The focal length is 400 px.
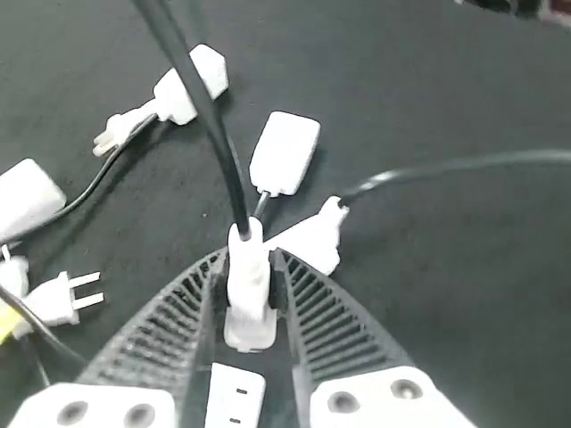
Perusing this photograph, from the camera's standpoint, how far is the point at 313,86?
292 mm

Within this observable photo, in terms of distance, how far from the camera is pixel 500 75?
0.959 feet

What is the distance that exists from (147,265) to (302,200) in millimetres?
98

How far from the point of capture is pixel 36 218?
0.233m

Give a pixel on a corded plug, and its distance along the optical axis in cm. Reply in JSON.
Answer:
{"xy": [245, 303], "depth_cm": 12.1}

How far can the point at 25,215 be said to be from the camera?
229 millimetres

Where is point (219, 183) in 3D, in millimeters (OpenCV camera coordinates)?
(-38, -16, 257)

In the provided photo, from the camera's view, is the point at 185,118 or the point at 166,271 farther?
the point at 185,118

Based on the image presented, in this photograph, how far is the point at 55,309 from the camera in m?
0.209

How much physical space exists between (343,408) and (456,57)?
0.970 feet

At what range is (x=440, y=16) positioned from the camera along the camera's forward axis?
32.4 centimetres

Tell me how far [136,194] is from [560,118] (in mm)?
285

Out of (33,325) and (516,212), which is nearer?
(33,325)

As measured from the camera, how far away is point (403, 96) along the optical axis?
285mm

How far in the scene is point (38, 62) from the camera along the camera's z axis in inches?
12.35

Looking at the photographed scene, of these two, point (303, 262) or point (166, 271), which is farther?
point (166, 271)

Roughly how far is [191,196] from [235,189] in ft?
0.493

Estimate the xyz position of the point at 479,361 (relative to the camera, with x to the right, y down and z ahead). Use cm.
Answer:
(9.9, 7.7, 20.3)

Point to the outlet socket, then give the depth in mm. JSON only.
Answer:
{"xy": [235, 401], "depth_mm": 189}
